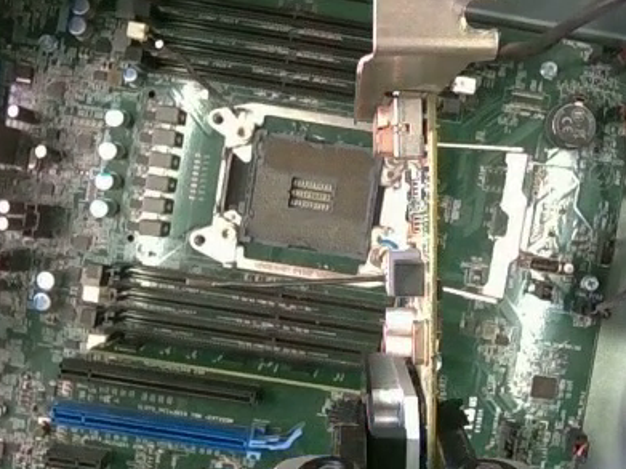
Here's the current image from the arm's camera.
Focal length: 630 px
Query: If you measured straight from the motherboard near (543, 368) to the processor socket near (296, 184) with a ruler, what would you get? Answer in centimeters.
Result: 14.3
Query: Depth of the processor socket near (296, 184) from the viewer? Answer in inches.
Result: 11.4
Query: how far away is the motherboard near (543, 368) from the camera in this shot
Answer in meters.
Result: 0.287
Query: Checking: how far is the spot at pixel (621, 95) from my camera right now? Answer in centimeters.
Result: 28.0
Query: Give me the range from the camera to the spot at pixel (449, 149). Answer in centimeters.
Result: 28.7
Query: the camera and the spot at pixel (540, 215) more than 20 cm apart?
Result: yes
